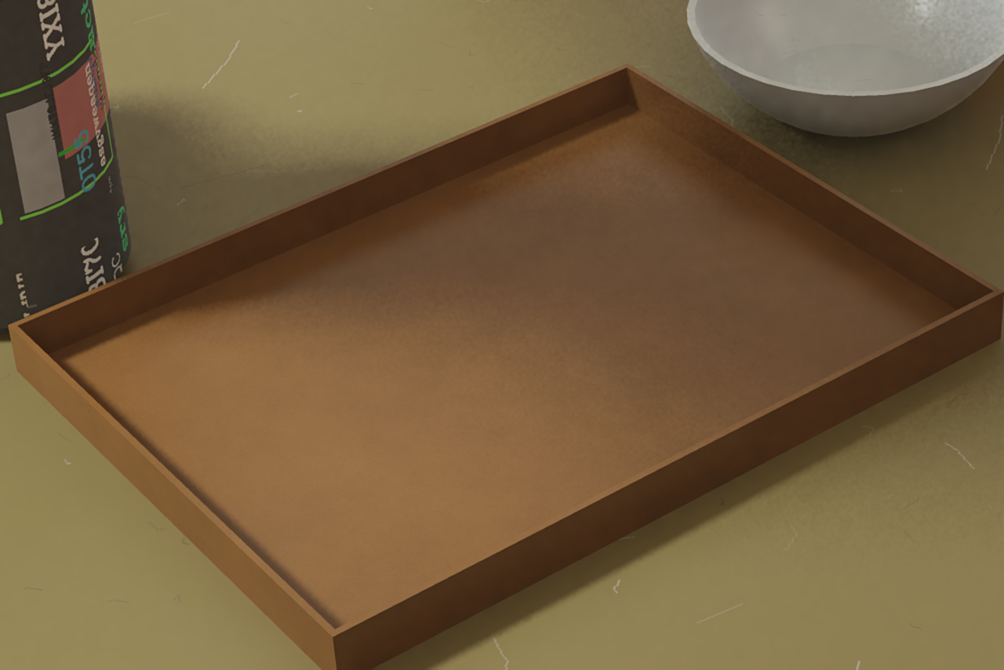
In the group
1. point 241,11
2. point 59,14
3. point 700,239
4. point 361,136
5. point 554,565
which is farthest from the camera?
point 241,11

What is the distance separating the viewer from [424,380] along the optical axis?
2.885ft

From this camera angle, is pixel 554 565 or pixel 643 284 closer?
pixel 554 565

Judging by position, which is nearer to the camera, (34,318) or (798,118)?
(34,318)

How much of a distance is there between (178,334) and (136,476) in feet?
0.266

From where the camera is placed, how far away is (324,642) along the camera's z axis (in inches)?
29.99

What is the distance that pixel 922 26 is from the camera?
1034mm

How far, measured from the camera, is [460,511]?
32.39 inches

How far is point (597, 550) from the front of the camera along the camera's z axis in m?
0.808

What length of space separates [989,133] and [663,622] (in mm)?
296

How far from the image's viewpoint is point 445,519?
0.820 metres

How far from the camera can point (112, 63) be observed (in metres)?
1.070

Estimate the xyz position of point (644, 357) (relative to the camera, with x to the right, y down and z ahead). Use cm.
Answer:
(4.7, 0.7, 88.3)

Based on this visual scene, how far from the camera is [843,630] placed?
0.774 metres

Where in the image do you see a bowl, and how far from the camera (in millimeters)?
(851, 58), 1033 millimeters

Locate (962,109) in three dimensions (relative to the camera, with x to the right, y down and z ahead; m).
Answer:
(0.175, -0.085, 1.006)

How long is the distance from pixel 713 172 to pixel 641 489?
0.656ft

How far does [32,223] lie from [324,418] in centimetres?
12.2
